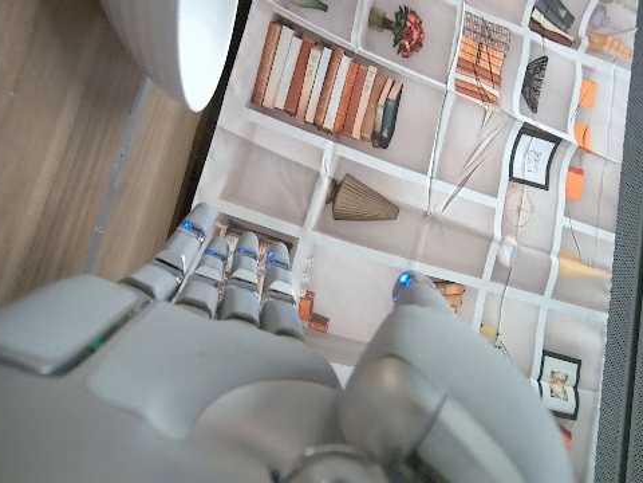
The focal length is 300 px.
Tell me the distance between the camera and the spot at (330, 278). Use mm. Return JSON.
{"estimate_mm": 522}
Tell me the distance between the camera and the spot at (575, 388). Use mm. Return JSON.
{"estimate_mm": 627}
Tell me the distance between the camera and the spot at (394, 205). Use mm. Return JSON.
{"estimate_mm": 551}
Tell me the distance between the camera and the spot at (390, 256). Use mm. Return JSON.
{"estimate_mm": 552}
Tell me the distance between the camera and the spot at (557, 353). Use mm. Return JSON.
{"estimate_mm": 626}
